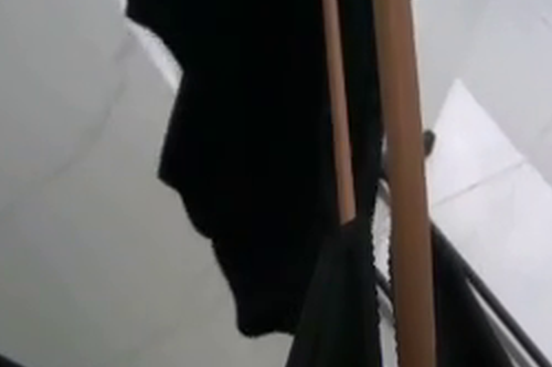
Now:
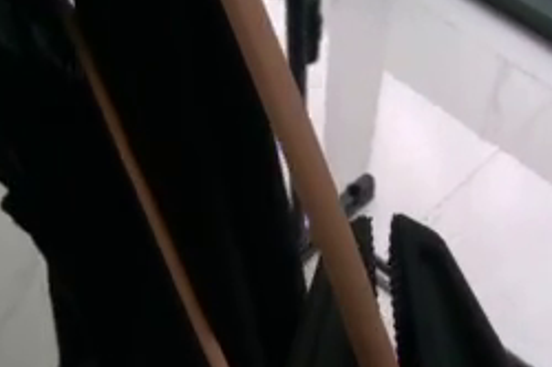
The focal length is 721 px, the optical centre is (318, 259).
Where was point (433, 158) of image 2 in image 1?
[495, 135]
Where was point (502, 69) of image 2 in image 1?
out of view
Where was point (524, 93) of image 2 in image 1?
out of view
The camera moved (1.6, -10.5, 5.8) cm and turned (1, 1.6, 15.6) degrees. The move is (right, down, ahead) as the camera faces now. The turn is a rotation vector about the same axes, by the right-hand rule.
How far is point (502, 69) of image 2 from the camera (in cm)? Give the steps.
In image 1: out of view, so can't triangulate
Depth by eye ≈ 143.6 cm
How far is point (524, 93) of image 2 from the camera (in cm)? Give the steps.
In image 1: out of view, so can't triangulate
Depth by eye ≈ 140.9 cm
